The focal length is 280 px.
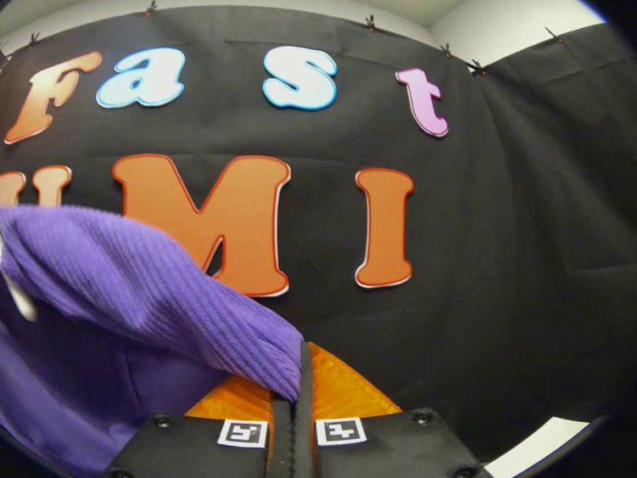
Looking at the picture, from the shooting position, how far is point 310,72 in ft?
2.121

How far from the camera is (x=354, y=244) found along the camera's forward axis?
64.4cm

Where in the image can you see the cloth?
(117, 272)

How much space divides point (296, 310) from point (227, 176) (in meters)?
0.372

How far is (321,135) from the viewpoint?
2.093 ft

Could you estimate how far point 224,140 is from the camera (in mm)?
562

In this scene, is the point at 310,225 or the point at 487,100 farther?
the point at 487,100

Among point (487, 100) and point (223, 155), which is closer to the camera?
point (223, 155)

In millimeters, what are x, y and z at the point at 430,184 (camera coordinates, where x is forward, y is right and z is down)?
(743, 336, -177)

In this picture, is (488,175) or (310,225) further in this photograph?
(488,175)

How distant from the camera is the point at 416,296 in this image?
695mm

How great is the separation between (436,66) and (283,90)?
771 millimetres

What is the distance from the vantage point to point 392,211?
2.254 feet

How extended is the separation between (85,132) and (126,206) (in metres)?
0.285

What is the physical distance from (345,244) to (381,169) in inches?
9.94

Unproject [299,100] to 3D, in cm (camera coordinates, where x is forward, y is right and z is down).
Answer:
(62.6, -4.0, -41.1)

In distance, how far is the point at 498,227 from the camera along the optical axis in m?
0.857

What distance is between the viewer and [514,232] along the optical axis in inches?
35.41
